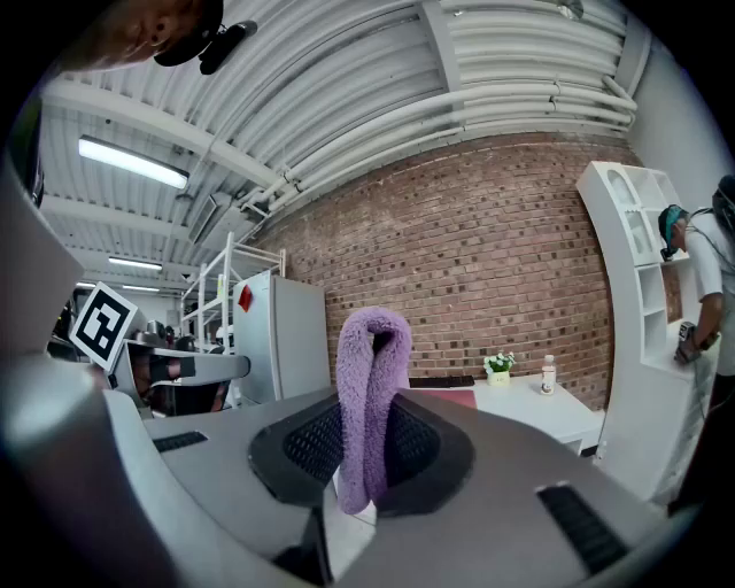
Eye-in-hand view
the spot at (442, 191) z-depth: 1.12 m
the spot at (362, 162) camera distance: 1.24 m
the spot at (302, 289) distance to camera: 1.21 m
